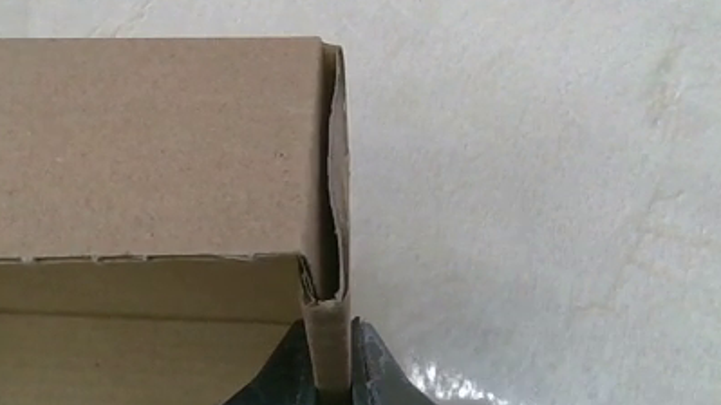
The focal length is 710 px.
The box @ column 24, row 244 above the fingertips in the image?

Yes.

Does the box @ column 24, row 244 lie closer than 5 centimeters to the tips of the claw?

No.

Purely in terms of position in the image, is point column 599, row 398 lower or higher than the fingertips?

Lower.

